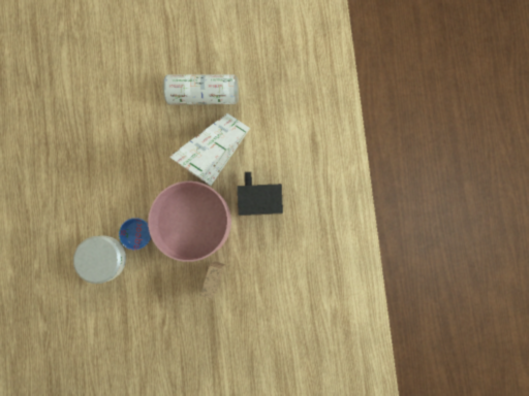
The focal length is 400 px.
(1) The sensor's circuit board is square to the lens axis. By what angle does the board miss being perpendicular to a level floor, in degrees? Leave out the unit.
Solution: 86
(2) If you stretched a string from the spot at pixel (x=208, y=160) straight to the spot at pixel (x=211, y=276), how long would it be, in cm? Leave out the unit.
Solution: 19.2
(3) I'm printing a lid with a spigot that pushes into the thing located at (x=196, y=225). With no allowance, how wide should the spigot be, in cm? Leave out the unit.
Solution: 13.4
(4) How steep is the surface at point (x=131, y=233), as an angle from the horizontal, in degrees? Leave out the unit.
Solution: 2
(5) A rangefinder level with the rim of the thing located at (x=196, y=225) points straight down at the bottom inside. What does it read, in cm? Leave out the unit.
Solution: 5.2
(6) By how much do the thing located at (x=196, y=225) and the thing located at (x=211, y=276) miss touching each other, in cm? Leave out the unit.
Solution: 1.4
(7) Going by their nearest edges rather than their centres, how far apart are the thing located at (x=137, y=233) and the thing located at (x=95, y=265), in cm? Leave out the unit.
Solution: 0.7
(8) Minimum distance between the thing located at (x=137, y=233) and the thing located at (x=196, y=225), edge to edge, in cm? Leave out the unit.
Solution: 0.7
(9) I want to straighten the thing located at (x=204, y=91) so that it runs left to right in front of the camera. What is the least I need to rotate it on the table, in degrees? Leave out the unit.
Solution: 0
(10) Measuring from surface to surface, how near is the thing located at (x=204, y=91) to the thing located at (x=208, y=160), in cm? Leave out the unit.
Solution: 1.9
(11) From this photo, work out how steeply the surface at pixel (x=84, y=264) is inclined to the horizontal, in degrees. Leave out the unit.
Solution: 0
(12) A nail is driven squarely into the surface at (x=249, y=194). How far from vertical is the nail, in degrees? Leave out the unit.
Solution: 0
